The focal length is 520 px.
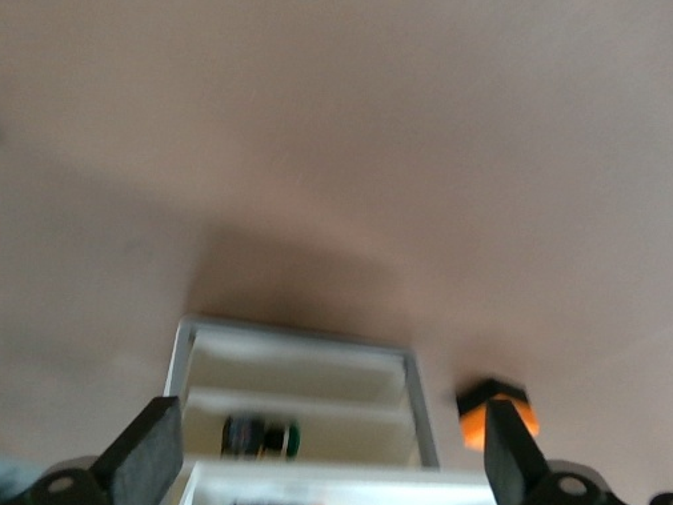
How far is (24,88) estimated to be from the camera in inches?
14.97

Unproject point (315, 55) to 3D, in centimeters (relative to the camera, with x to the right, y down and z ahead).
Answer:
(-1.5, -14.3, 36.9)

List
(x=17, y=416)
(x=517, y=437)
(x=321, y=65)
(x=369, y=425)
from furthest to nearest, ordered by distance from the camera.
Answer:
(x=17, y=416), (x=369, y=425), (x=321, y=65), (x=517, y=437)

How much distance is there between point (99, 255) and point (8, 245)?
78 millimetres

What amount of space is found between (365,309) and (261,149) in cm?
23.6

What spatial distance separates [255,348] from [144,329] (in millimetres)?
125

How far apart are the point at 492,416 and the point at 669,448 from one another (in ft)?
3.281

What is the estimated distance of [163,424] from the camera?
0.141m

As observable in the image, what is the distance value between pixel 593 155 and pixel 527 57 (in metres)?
0.124

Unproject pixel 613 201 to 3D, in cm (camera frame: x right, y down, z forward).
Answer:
(26.8, -4.9, 48.2)

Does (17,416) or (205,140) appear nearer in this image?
(205,140)

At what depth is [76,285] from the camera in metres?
0.531

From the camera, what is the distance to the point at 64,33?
1.158 feet

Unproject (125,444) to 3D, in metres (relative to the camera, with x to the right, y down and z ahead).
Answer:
(-0.049, 0.045, 0.125)

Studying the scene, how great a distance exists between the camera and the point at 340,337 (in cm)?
61.9

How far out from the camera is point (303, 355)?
59.9cm

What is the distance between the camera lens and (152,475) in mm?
135

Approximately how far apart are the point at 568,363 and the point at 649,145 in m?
0.349

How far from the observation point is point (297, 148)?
42.6 centimetres

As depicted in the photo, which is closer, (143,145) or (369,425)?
(143,145)

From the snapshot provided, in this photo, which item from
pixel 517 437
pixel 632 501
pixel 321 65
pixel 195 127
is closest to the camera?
pixel 517 437

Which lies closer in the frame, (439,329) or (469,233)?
(469,233)

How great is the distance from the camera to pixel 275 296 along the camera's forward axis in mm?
559
